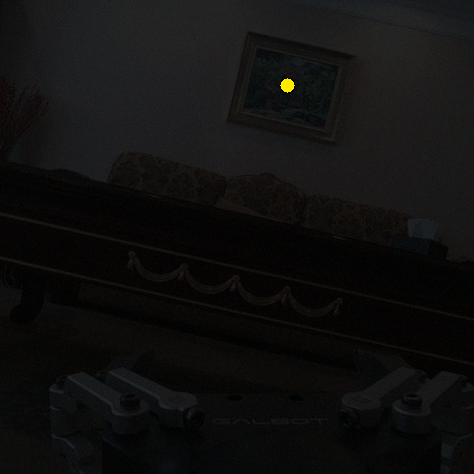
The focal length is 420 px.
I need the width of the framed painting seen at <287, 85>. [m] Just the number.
0.82
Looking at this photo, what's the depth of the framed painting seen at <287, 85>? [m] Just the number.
3.04
